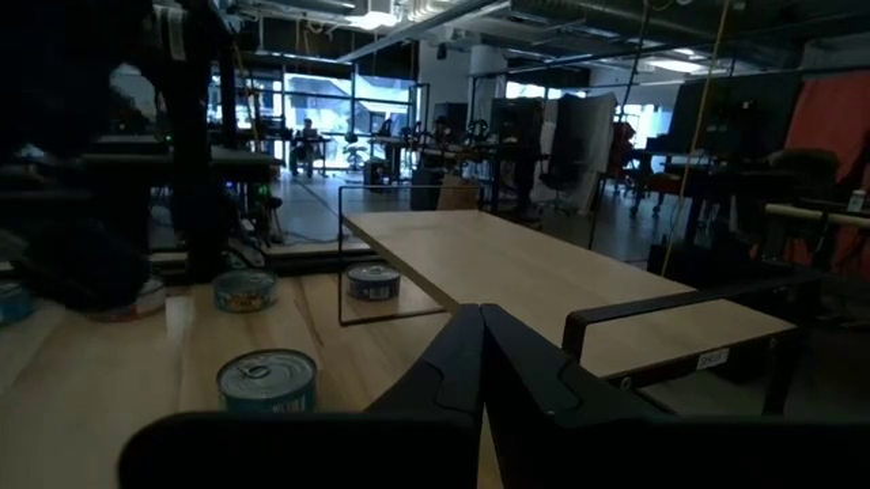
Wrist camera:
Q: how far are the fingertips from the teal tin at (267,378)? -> 0.335 m
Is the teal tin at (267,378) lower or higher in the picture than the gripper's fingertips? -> lower
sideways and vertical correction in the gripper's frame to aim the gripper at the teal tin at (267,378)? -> left: 0.160 m; down: 0.188 m
